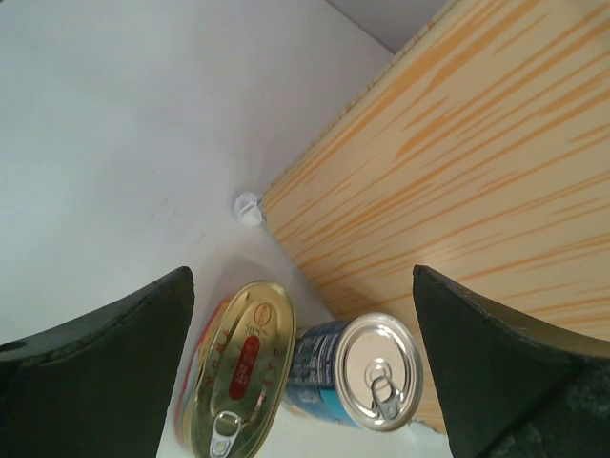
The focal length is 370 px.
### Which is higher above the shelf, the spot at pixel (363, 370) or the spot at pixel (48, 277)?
It's the spot at pixel (363, 370).

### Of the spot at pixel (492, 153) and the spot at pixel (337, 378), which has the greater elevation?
It's the spot at pixel (492, 153).

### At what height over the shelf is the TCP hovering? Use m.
The tips are 0.212 metres up.

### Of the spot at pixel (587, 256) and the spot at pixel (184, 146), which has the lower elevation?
It's the spot at pixel (184, 146).

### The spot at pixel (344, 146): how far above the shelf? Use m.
Its height is 0.158 metres.

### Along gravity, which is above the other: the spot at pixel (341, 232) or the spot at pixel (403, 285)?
The spot at pixel (403, 285) is higher.

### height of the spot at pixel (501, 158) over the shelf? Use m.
It's 0.243 metres up.

